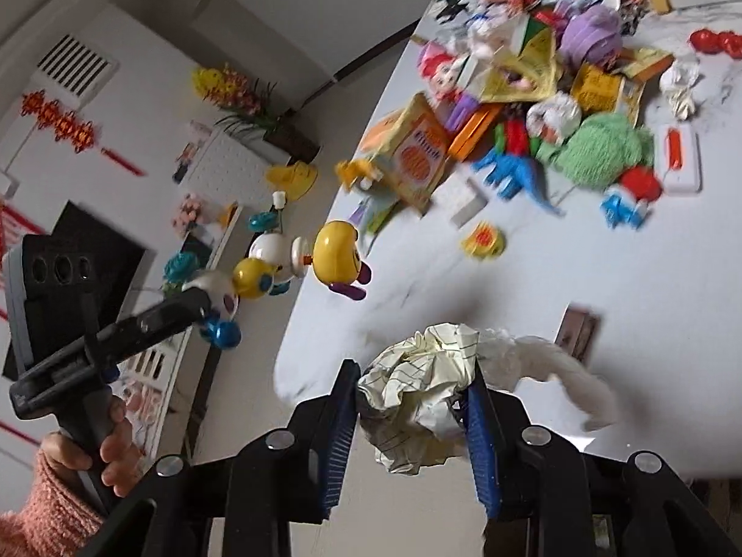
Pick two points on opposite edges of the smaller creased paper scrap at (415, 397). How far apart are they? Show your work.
Physical size ≈ 2.7 cm
Opposite edges: (357, 391), (452, 401)
Apparent size = sqrt((452 - 357)^2 + (401 - 391)^2) = 96 px
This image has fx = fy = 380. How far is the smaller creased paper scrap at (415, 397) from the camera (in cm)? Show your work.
Depth = focal length * physical size / apparent size = 380 * 2.7 / 96 = 10.7 cm
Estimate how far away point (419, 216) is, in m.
0.421
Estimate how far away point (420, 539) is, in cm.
95.4
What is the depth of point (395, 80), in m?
0.693
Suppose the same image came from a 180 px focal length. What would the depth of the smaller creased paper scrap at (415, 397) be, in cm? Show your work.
Depth = focal length * physical size / apparent size = 180 * 2.7 / 96 = 5.1 cm
